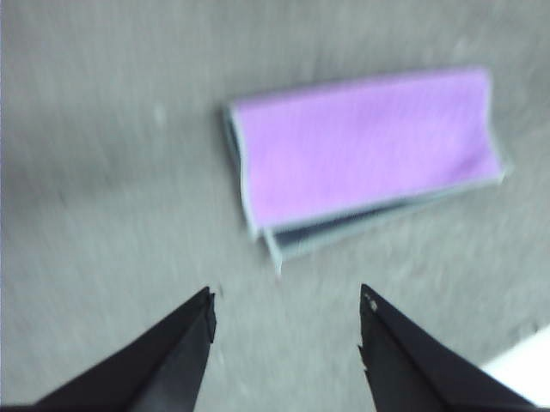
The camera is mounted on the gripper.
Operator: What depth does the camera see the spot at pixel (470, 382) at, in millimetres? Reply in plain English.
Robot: The spot at pixel (470, 382) has a depth from the camera of 76 millimetres.
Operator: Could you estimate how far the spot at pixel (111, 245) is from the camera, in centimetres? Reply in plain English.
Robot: Along the camera's viewing axis, the spot at pixel (111, 245) is 26.6 centimetres out.
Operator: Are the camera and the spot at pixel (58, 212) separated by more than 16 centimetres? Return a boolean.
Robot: True
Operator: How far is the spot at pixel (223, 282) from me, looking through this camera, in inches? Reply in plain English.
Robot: The depth of the spot at pixel (223, 282) is 11.4 inches.
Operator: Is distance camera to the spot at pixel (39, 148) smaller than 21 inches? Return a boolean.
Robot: True
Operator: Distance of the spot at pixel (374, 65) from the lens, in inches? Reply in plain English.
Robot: The spot at pixel (374, 65) has a depth from the camera of 13.8 inches.
